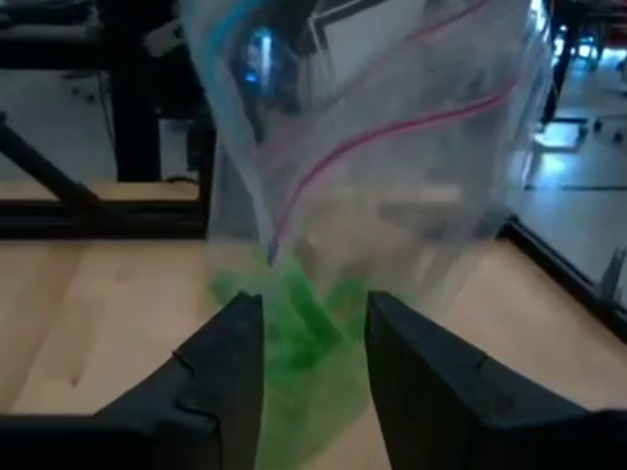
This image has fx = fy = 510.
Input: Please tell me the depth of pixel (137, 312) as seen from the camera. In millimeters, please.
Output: Close to 463 millimeters.
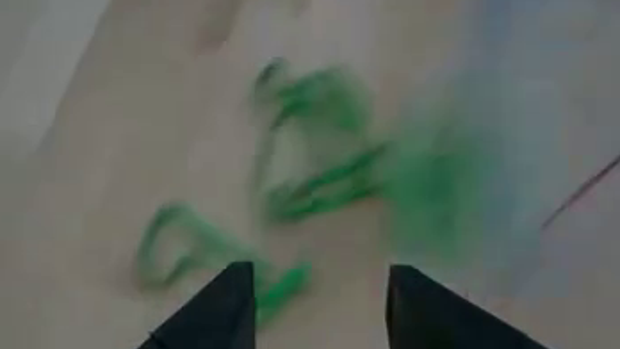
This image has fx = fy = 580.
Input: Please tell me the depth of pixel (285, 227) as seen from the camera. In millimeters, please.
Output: Close to 286 millimeters.
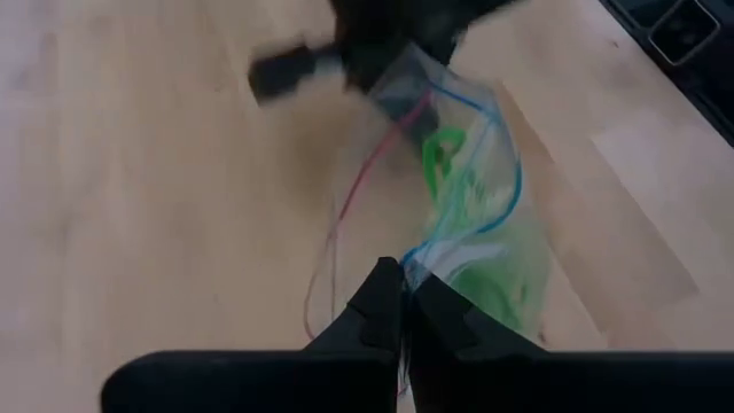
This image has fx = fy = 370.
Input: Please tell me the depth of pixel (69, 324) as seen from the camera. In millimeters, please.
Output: Close to 211 millimeters.
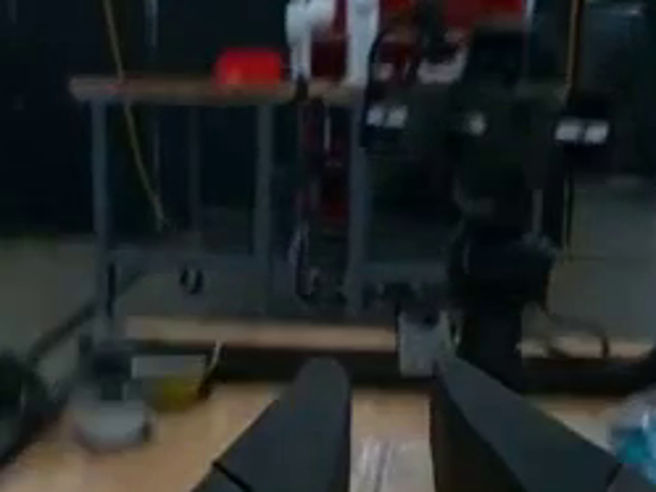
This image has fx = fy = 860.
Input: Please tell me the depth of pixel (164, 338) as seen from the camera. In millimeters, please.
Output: Close to 864 millimeters.
